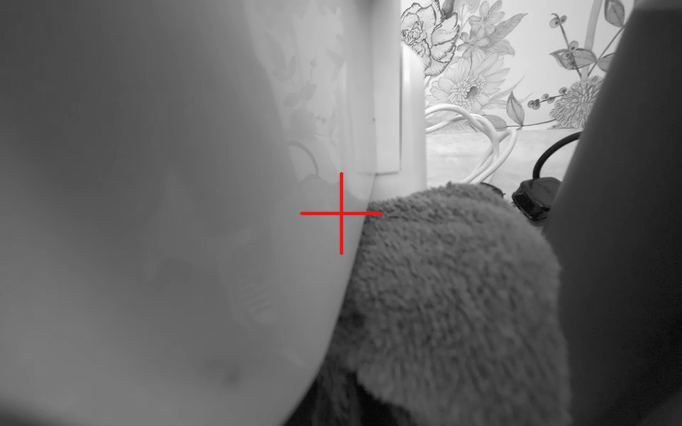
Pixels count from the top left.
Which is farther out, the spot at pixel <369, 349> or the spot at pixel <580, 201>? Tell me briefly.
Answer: That would be the spot at pixel <580, 201>.
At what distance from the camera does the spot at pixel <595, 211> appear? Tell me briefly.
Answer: Roughly 4.8 inches from the viewpoint.
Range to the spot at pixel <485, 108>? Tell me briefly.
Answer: Estimated at 18.4 inches.
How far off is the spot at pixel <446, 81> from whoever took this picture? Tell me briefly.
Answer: 18.4 inches from the camera.
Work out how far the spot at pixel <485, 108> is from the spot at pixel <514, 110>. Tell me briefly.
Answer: Estimated: 1.9 inches.
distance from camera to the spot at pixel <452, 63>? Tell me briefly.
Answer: Depth: 17.7 inches.
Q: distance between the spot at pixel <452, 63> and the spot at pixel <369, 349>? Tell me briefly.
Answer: That's roughly 20.8 inches.
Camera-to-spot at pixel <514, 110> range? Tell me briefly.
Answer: Close to 17.8 inches.
